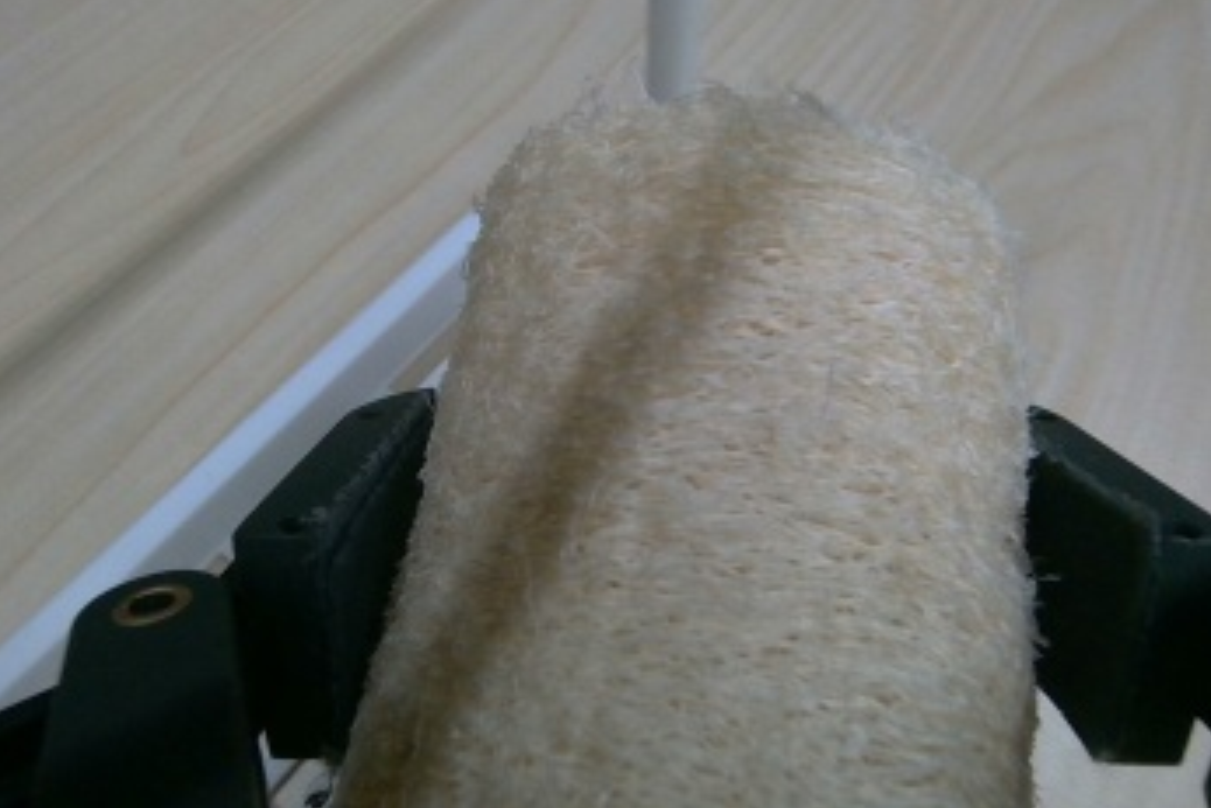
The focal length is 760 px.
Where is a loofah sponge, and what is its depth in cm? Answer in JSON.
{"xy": [712, 627], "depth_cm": 5.5}
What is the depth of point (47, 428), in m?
0.15
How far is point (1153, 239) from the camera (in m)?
0.17
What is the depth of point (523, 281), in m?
0.07
